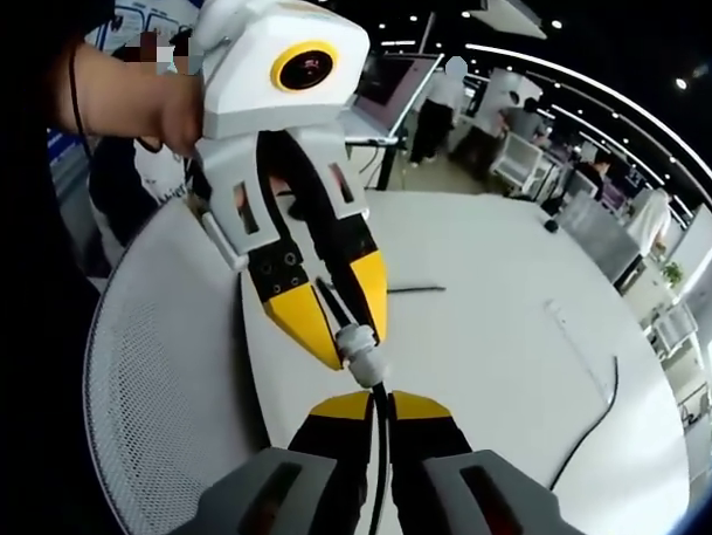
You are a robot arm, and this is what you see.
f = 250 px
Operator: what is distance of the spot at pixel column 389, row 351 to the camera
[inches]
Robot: Looks like 12.5 inches.
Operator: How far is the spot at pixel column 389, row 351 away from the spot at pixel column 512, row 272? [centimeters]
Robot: I get 37.7 centimeters.
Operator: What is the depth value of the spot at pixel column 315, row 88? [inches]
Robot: Around 3.7 inches.
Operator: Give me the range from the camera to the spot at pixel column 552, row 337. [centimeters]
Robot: It's roughly 36.9 centimeters from the lens.
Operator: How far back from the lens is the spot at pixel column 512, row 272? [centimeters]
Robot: Looks like 49.3 centimeters.
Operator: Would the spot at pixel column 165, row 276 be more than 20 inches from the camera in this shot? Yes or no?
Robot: no
